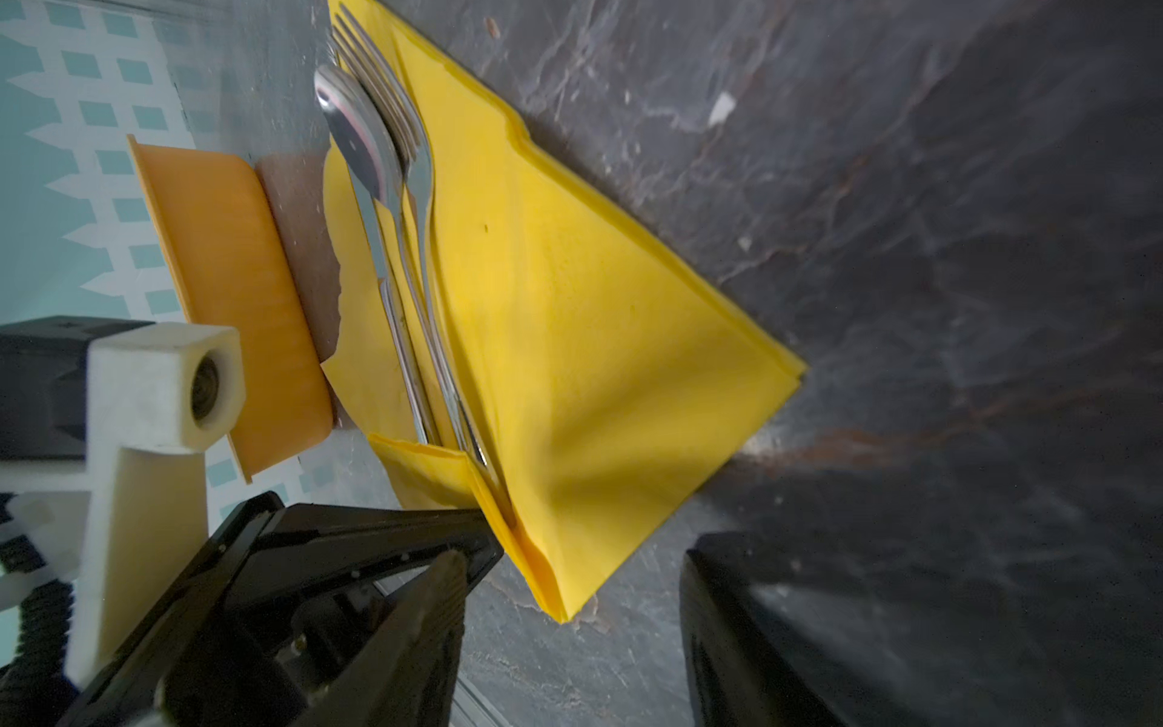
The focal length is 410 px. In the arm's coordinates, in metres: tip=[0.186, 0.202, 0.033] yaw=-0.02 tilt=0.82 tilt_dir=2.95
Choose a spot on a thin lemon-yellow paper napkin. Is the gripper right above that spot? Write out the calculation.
Thin lemon-yellow paper napkin: pixel (598, 352)
Where the gripper would land: (619, 535)
Gap right in the image ≈ -0.007 m
Gap up in the image ≈ 0.046 m
Image right, in the arm's axes = (cos(yaw), sin(yaw)) = (cos(-0.02), sin(-0.02)) = (1.000, -0.020)
Image up, in the arm's axes = (-sin(yaw), cos(yaw)) = (0.020, 1.000)
Move = gap right × image right + gap up × image up = -0.007 × (1.000, -0.020) + 0.046 × (0.020, 1.000) = (-0.006, 0.046) m
New position = tip + move = (0.186, 0.202) + (-0.006, 0.046) = (0.180, 0.248) m
Length of the move = √((-0.006)² + 0.046²) = 0.046 m
Lined up (within 0.02 m)? 0.046 ≥ 0.02, so no
